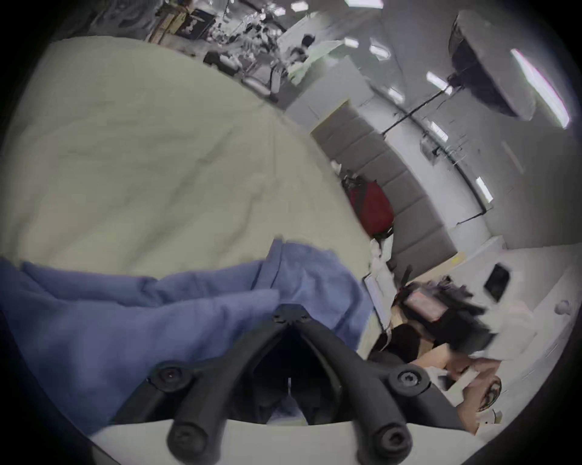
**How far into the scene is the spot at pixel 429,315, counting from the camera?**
Depth: 0.104 m.

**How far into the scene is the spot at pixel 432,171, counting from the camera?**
Depth: 3.306 m.

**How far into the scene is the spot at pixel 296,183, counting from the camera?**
Depth: 0.405 m.

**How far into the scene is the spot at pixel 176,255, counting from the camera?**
Depth: 0.126 m.

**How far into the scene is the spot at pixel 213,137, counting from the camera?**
Depth: 0.243 m.

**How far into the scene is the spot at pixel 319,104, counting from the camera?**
Depth: 2.545 m.

